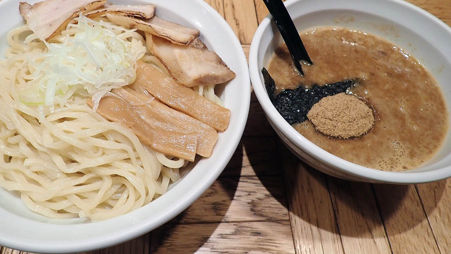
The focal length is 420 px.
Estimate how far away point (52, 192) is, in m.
0.308
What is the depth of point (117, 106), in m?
0.330
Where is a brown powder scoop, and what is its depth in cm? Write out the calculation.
Location: (342, 116)
Edge pixels: (308, 113), (374, 119)
Span in pixels = sqrt((374 - 308)**2 + (119 - 113)**2) = 66 px
Real span ~ 5.1 cm
Depth = focal length * real span / span in pixels = 420 * 5.1 / 66 = 32.5 cm
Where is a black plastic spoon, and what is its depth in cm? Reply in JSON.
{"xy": [276, 11], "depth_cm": 35.2}
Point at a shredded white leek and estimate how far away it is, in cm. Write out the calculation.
Location: (84, 64)
Edge pixels: (20, 96), (137, 35)
Span in pixels = sqrt((137 - 20)**2 + (96 - 35)**2) = 132 px
Real span ~ 10.7 cm
Depth = focal length * real span / span in pixels = 420 * 10.7 / 132 = 34.0 cm
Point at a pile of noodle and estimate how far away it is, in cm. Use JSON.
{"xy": [61, 143], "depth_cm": 32.0}
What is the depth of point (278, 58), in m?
0.367
